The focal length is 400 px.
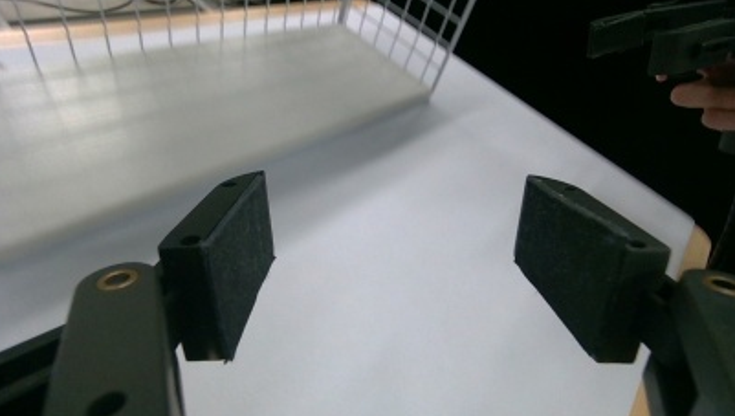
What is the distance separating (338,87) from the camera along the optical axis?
40.8 cm

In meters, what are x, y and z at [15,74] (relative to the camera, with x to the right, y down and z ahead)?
(-0.259, -0.099, 0.292)

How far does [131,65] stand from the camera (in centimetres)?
33.9

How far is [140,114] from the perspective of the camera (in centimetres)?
30.2

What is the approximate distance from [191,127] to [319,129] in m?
0.104

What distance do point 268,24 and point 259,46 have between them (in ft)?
0.188

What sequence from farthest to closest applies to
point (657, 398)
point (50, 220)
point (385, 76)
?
1. point (385, 76)
2. point (50, 220)
3. point (657, 398)

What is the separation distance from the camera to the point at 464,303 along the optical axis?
27.8 centimetres

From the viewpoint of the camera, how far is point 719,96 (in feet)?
0.902

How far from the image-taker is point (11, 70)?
0.295 m

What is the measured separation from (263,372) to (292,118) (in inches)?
8.67

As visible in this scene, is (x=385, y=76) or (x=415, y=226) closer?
(x=415, y=226)

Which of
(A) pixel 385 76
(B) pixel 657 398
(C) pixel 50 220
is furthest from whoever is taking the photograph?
(A) pixel 385 76

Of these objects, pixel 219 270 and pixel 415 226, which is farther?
pixel 415 226

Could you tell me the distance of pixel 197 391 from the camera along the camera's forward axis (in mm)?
192

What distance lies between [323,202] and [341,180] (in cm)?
3.1

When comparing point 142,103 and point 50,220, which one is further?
point 142,103

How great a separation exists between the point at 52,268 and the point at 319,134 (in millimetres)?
211

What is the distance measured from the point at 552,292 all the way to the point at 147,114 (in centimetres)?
31.2

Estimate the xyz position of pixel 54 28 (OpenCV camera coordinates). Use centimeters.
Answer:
(-27.2, -15.6, 34.4)

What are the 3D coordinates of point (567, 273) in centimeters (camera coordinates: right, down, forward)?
(4.5, 1.5, 8.9)

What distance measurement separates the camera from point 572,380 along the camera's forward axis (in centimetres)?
26.2

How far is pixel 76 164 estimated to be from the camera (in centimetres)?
25.5
